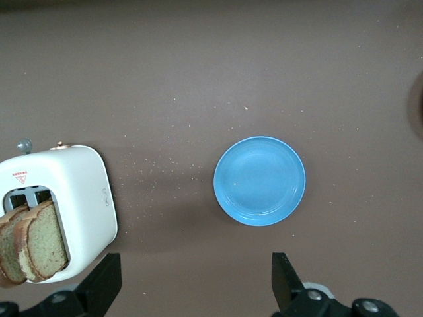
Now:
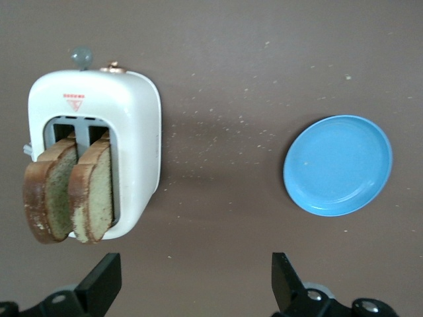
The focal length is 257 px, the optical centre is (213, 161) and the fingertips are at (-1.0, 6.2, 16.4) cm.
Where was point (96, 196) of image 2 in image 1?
[40, 242]
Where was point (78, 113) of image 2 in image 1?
[25, 184]
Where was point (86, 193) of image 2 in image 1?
[26, 239]
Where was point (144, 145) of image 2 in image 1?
[83, 197]
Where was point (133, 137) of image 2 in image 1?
[68, 192]
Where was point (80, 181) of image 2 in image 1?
[20, 231]
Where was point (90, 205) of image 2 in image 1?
[33, 248]
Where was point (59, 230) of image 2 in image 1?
[16, 275]
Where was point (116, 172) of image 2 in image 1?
[60, 221]
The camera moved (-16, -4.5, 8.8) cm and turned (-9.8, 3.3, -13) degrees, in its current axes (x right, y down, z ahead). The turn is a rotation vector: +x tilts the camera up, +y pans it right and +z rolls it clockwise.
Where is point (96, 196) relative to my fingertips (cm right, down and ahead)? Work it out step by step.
Same point in image 1: (40, 242)
Lens distortion: small
Without the rotation = (40, 242) rotated by (9.8, -3.3, 13) degrees = (13, 156)
Parallax in x = 13 - 96 = -83 px
Pixels from centre = 13 - 213 = -200 px
Depth = (focal length * move right - pixels from centre * move ahead) / parallax = (257 * (-16) - (-200) * 8.8) / (-83) = (-4112 - (-1760)) / (-83) = -2352 / (-83) = 28.3 cm
Right of the camera = (x - centre x) * depth / focal length = (96 - 213) * 28.3 / 257 = -12.9 cm
Down from the camera = (y - centre y) * depth / focal length = (196 - 161) * 28.3 / 257 = 3.9 cm
From the fingertips = (right, down, depth) - fingertips = (-12.9, 3.9, 28.3) - (-1.0, 6.2, 16.4) = (-11.9, -2.3, 11.9) cm
If I closed now, would that point be between the fingertips? no
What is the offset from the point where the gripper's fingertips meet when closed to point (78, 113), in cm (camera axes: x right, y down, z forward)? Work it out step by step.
Same point in image 1: (25, 184)
Lens distortion: small
Without the rotation = (25, 184) rotated by (9.8, -3.3, 13) degrees = (3, 93)
Parallax in x = 3 - 78 = -75 px
Pixels from centre = 3 - 213 = -210 px
Depth = (focal length * move right - pixels from centre * move ahead) / parallax = (257 * (-16) - (-210) * 8.8) / (-75) = (-4112 - (-1848)) / (-75) = -2264 / (-75) = 30.2 cm
Right of the camera = (x - centre x) * depth / focal length = (78 - 213) * 30.2 / 257 = -15.9 cm
Down from the camera = (y - centre y) * depth / focal length = (113 - 161) * 30.2 / 257 = -5.6 cm
From the fingertips = (right, down, depth) - fingertips = (-15.9, -5.6, 30.2) - (-1.0, 6.2, 16.4) = (-14.9, -11.8, 13.8) cm
If I closed now, would that point be between the fingertips? no
